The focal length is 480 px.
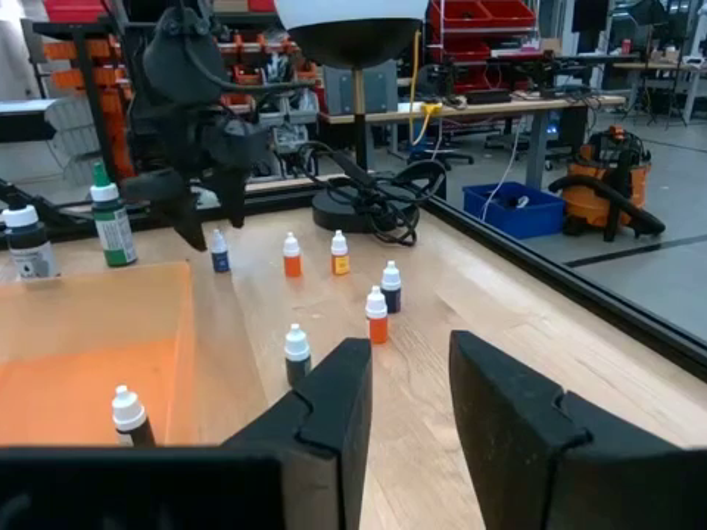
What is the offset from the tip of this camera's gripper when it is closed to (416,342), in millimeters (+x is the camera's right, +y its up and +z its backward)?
(39, -46, -288)

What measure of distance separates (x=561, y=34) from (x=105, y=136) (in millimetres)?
3328

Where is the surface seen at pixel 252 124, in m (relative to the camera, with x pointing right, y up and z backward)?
(-0.103, 0.145, -0.492)

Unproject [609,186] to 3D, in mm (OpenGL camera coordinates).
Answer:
(1387, 427, -2531)

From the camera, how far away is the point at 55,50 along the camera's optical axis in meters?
2.366

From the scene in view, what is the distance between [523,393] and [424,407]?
262mm

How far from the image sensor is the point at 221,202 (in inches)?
21.89

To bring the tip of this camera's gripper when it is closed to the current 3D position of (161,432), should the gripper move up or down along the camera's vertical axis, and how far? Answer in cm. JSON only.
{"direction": "down", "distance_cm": 9.1}

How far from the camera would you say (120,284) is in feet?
1.347

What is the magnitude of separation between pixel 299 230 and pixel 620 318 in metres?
0.409

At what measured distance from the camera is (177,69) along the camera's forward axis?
1.303 ft

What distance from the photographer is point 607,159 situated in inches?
100.19

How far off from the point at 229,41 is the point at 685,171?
11.878ft

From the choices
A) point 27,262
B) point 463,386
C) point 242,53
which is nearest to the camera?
point 463,386

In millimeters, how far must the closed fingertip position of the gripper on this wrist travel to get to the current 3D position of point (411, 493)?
185

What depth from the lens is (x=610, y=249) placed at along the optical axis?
2.491 m

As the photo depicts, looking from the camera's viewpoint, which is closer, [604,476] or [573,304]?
[604,476]

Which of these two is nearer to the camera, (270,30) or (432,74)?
(270,30)

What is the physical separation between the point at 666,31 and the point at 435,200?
528.4 centimetres

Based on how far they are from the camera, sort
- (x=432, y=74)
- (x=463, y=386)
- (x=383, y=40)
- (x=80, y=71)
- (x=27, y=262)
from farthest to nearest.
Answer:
1. (x=432, y=74)
2. (x=80, y=71)
3. (x=383, y=40)
4. (x=27, y=262)
5. (x=463, y=386)

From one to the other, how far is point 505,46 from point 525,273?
3560 mm

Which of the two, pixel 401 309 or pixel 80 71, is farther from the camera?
pixel 80 71

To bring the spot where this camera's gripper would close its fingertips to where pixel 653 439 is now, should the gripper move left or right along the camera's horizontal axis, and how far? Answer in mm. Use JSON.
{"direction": "right", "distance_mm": 26}

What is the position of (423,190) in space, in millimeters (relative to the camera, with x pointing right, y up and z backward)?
(104, 109, -699)

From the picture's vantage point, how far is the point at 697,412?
0.990 feet

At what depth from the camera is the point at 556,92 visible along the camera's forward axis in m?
2.973

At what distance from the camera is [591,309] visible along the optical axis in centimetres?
42.7
